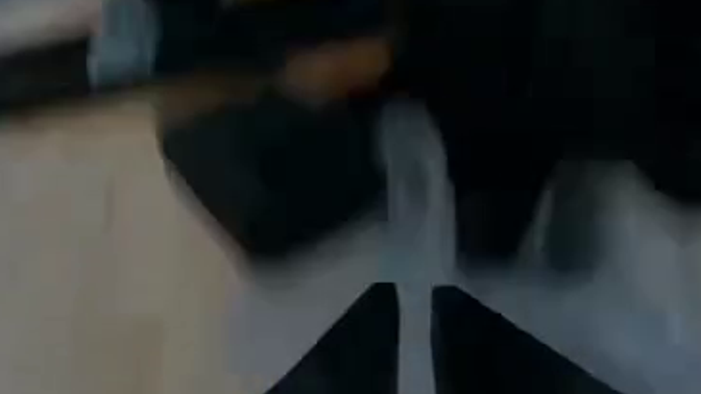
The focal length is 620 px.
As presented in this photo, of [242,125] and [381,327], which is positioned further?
[242,125]

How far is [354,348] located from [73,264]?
334mm

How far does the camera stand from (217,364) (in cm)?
31.2

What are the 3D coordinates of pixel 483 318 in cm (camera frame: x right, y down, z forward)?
(1.9, 1.8, 9.0)

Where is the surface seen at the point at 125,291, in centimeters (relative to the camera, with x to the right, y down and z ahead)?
(-12.7, 5.3, 34.9)

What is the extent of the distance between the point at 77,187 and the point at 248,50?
15.2 cm

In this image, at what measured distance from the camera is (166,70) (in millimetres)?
454

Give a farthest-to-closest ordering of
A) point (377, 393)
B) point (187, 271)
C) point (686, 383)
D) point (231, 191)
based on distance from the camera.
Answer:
1. point (187, 271)
2. point (686, 383)
3. point (231, 191)
4. point (377, 393)

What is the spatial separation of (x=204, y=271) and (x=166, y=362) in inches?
2.17

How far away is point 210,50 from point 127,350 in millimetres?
228

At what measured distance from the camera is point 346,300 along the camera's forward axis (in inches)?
12.69

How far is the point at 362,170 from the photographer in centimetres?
14.1

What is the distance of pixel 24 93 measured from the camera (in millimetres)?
459

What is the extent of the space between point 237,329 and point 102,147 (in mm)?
190

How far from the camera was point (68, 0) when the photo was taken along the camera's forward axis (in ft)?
1.842

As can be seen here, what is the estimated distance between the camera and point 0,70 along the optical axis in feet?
1.581

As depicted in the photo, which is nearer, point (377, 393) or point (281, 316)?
point (377, 393)

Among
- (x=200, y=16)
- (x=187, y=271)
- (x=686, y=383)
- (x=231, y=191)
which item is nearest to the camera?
(x=231, y=191)

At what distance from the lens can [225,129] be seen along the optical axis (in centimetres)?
14.1

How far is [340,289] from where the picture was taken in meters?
0.327

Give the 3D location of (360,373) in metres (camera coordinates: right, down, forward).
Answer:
(0.001, 0.020, 0.071)

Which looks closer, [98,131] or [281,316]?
[281,316]

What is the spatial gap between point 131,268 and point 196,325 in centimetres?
6.2
